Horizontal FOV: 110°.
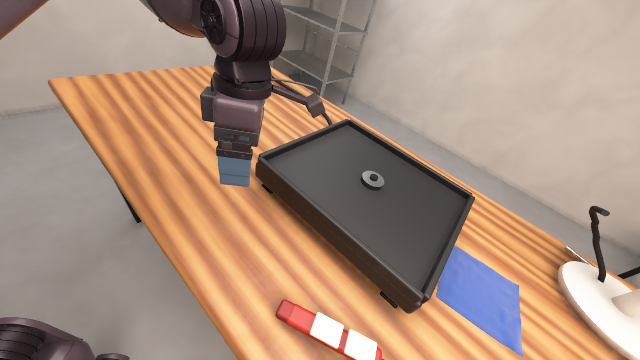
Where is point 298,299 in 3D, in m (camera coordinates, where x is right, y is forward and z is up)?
(-0.040, 0.426, -0.223)

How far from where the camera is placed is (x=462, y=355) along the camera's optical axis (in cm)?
42.0

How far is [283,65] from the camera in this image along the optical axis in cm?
306.3

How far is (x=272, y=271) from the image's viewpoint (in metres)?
0.452

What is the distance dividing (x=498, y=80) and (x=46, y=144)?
3.530 metres

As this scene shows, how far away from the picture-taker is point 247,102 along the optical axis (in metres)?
0.262

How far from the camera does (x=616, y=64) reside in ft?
5.484

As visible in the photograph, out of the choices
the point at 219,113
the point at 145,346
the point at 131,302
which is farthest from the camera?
the point at 131,302

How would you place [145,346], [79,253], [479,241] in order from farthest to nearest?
[79,253]
[145,346]
[479,241]

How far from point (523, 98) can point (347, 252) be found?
2.558 metres

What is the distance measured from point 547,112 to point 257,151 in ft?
8.510

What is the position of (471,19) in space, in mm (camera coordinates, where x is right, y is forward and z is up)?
(1378, 2077, 1460)

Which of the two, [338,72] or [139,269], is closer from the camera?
[139,269]

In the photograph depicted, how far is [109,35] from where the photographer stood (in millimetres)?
1686

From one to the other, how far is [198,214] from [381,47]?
2.888 metres

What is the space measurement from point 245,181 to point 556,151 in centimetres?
285.9

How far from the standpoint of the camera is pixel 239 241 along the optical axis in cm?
48.1

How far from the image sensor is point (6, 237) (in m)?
1.033

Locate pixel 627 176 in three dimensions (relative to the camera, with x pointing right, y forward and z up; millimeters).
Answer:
(2497, 1855, 28)

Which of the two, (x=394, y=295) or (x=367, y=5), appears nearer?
(x=394, y=295)

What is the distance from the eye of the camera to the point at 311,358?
0.366 m

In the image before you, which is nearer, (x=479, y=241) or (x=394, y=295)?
(x=394, y=295)

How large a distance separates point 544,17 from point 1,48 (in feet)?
12.297
